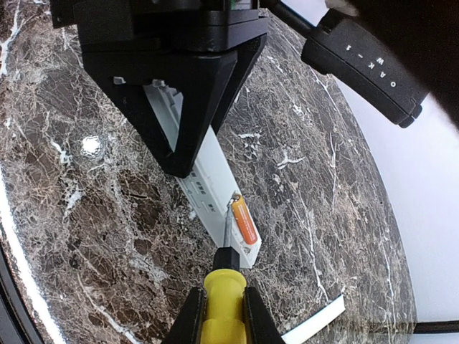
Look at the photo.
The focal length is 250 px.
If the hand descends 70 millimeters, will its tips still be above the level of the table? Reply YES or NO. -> YES.
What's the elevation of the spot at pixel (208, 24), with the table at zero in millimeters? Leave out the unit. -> 194
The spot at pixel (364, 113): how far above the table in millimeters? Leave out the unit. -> 21
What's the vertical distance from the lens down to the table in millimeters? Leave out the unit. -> 236
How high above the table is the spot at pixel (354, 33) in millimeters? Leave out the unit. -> 220
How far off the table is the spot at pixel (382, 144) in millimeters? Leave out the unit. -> 31
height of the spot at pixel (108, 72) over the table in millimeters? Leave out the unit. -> 153
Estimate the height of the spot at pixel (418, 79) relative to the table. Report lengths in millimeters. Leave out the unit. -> 230
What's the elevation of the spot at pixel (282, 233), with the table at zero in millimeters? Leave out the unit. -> 0
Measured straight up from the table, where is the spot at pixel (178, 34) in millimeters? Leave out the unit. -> 184
